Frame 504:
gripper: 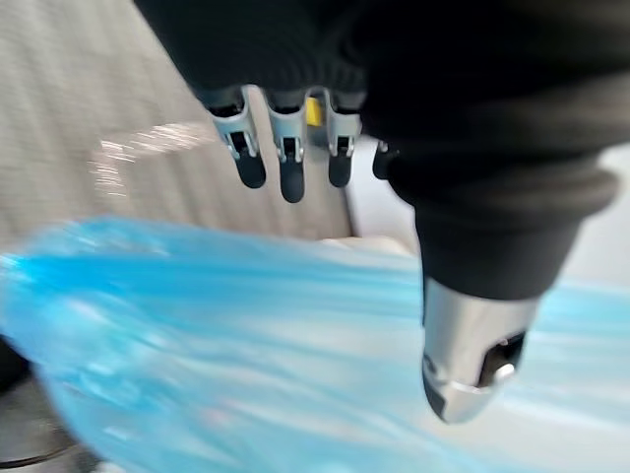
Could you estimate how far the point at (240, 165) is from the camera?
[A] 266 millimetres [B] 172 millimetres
B
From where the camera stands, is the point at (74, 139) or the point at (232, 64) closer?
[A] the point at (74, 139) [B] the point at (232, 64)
B
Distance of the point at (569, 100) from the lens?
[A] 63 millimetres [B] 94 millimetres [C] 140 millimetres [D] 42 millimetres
D
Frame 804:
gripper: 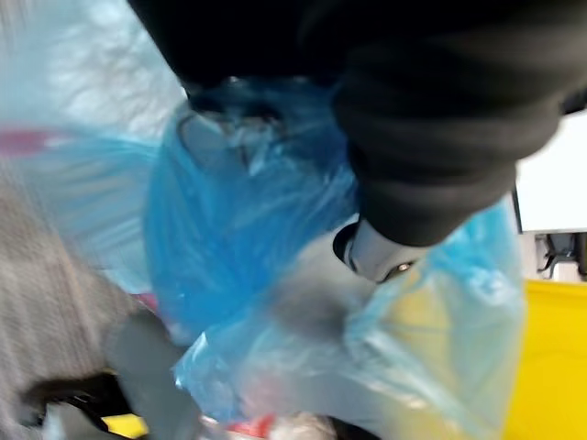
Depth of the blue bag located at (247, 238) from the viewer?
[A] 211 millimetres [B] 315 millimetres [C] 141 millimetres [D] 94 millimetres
C
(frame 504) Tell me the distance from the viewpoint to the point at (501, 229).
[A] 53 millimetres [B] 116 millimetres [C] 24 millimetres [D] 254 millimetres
A
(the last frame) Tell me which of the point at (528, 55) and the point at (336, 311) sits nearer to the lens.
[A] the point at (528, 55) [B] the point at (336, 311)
A
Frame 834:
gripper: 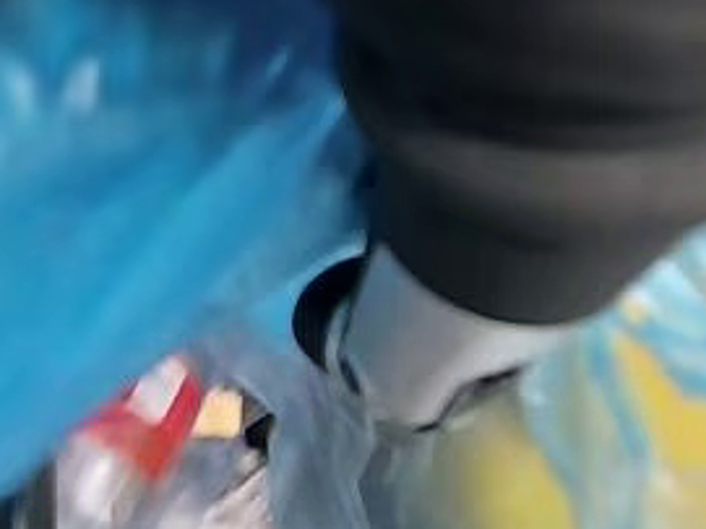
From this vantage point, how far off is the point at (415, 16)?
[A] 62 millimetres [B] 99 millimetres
A
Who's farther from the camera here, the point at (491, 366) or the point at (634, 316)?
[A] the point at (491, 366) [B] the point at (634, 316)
B
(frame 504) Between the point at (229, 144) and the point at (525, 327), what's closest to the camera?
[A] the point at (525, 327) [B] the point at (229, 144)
A
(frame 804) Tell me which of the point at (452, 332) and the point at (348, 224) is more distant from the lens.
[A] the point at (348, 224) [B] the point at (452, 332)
B
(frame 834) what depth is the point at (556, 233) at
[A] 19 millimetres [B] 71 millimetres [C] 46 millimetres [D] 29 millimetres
B
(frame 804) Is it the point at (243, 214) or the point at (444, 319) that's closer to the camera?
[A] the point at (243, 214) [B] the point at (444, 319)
A
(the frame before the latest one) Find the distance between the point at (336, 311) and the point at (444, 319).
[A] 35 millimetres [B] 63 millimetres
B
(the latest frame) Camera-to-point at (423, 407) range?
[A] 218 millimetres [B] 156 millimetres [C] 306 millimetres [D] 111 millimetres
D
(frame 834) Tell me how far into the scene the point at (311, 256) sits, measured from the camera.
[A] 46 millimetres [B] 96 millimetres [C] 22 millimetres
B
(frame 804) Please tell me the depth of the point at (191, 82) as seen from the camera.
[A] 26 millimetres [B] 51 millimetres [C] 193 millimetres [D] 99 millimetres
D
